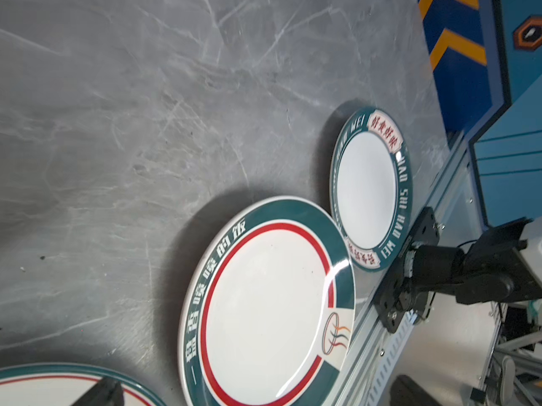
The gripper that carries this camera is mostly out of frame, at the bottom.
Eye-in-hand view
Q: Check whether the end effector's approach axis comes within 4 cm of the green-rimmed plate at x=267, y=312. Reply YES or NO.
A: NO.
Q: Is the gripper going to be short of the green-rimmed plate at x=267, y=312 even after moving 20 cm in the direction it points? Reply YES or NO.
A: NO.
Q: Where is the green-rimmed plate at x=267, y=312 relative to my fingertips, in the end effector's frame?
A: Right: 1.3 cm, down: 9.1 cm, forward: 14.0 cm.
